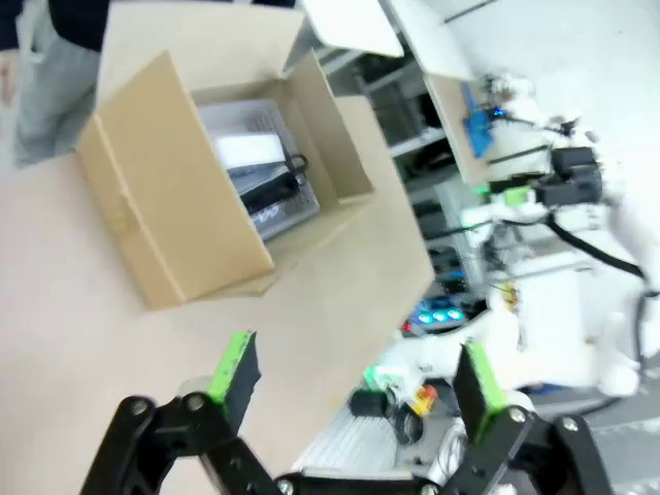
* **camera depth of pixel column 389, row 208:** 986mm
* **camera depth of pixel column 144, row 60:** 352mm
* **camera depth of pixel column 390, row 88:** 3045mm
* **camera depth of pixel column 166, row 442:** 99mm
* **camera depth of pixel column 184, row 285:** 386mm
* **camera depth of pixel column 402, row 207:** 1048mm
